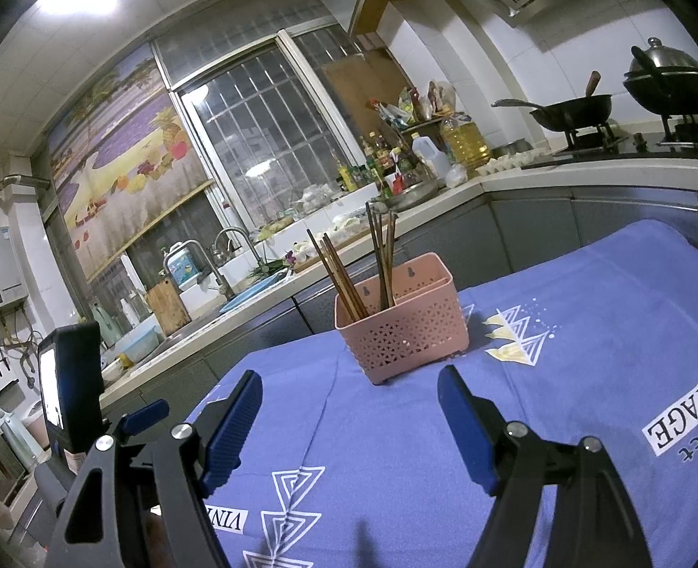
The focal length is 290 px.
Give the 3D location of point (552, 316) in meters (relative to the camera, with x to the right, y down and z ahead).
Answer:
(0.282, 0.041, 0.326)

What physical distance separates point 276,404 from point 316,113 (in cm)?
160.4

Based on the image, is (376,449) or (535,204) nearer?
(376,449)

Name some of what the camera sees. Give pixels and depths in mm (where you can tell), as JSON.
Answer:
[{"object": "blue tablecloth", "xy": [582, 335], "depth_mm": 264}, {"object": "pink perforated utensil basket", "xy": [403, 330], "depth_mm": 365}, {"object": "phone", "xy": [68, 382]}]

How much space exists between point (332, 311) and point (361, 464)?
2.124 ft

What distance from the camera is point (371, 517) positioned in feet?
0.68

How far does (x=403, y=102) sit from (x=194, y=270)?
132.7cm

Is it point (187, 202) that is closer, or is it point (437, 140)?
point (437, 140)

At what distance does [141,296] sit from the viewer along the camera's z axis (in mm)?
1340

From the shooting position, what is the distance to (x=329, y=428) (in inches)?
13.98

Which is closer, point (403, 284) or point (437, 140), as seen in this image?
point (403, 284)

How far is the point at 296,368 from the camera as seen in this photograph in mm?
566

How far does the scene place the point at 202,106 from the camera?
135.7 centimetres

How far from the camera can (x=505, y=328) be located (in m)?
0.36

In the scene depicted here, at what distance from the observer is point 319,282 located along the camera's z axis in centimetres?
88.7

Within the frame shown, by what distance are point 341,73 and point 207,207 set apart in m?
1.06

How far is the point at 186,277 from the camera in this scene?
131.6cm

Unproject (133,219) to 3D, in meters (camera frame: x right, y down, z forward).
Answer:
(-1.210, -0.384, 1.263)
